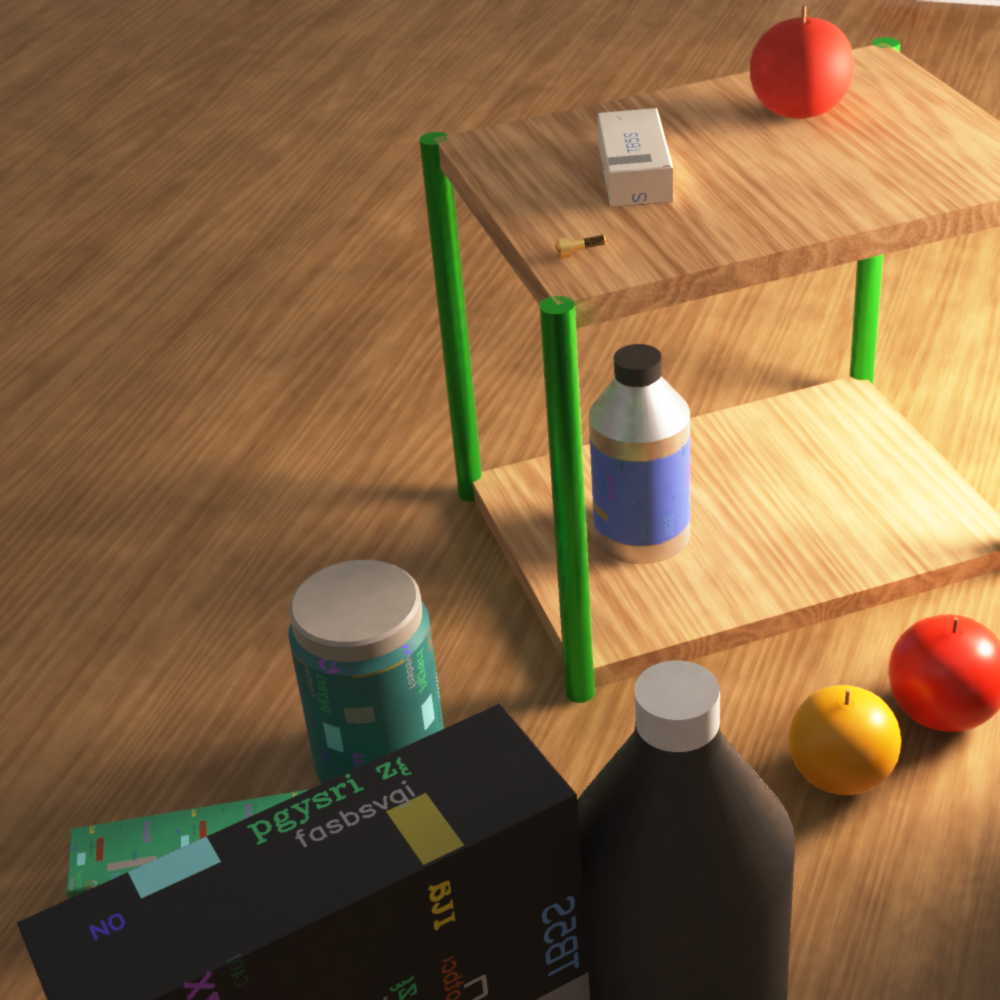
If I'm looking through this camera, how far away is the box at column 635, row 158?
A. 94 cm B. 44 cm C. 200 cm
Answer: A
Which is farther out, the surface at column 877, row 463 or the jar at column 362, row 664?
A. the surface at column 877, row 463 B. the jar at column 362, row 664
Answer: A
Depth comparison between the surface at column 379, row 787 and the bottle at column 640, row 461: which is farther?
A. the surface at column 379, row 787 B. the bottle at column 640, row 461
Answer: B
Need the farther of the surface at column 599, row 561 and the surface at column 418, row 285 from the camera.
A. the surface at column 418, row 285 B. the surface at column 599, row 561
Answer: A
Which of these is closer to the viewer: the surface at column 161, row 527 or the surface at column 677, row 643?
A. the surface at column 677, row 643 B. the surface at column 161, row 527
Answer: A
